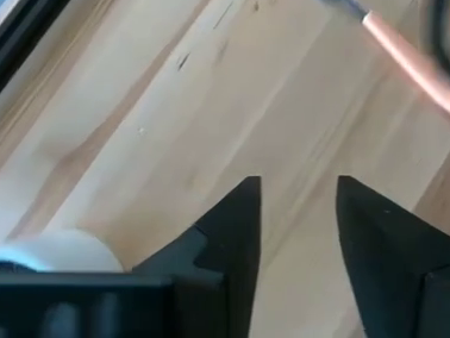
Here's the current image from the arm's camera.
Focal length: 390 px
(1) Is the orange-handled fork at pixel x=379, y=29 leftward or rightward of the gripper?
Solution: right
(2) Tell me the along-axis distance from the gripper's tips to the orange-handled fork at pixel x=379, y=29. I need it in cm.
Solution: 22cm
